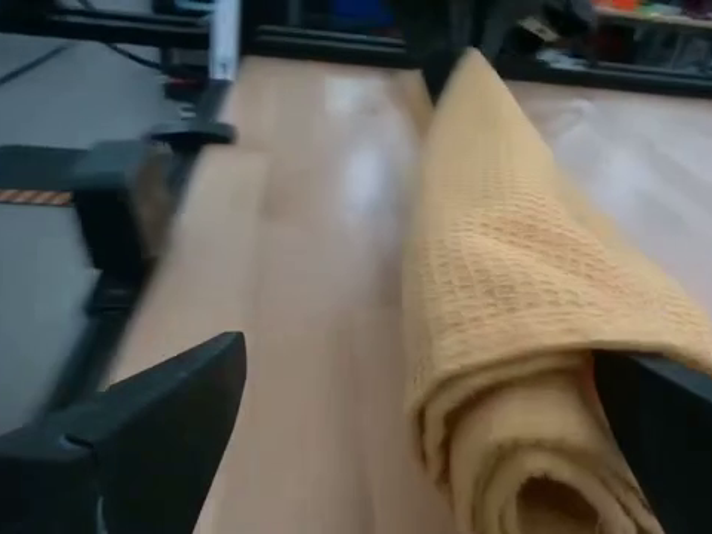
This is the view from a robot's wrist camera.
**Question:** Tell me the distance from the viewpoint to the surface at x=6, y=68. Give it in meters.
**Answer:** 2.722

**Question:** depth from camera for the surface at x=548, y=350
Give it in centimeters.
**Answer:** 9.4

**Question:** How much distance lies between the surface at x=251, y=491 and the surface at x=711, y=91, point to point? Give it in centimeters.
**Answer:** 79.9

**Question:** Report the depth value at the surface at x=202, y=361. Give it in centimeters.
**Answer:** 8.7

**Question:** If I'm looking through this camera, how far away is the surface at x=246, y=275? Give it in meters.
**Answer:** 0.239

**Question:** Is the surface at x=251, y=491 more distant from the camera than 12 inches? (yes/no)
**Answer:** no

